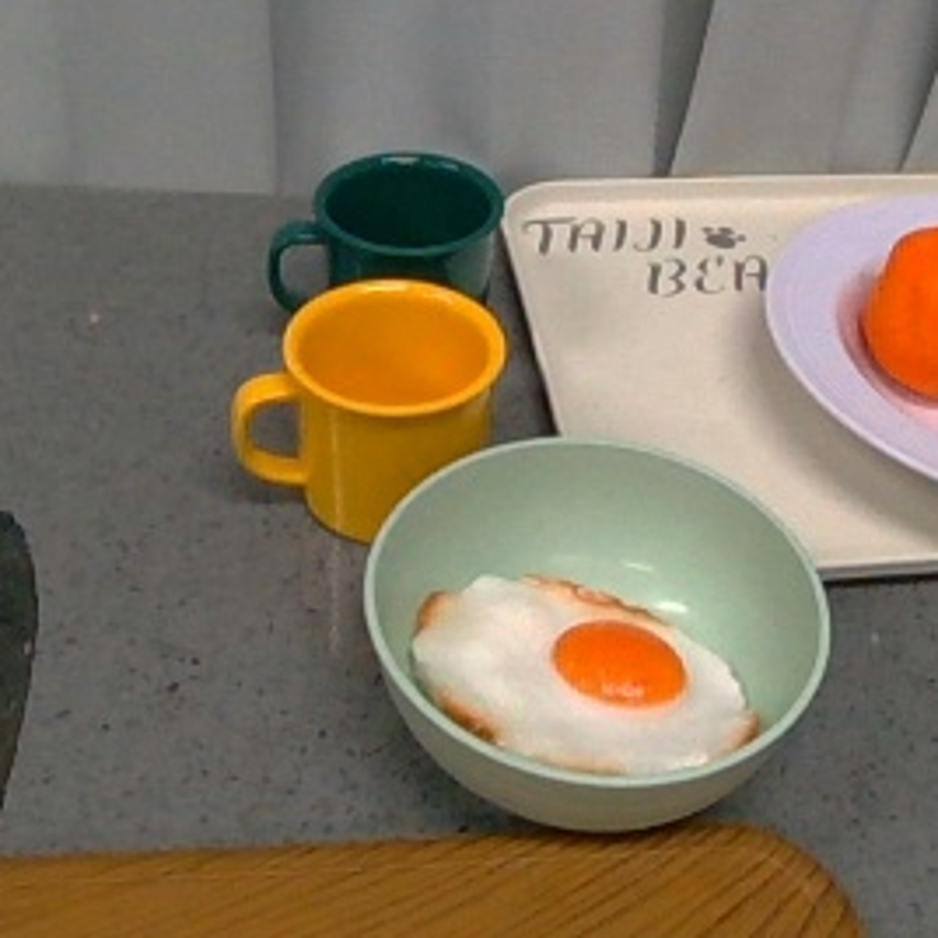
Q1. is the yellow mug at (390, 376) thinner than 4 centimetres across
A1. No

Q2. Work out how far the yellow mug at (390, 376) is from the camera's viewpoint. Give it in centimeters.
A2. Close to 51.2 centimetres.

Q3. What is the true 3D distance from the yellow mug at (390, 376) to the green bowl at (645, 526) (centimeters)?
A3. Around 11.2 centimetres, point to point.

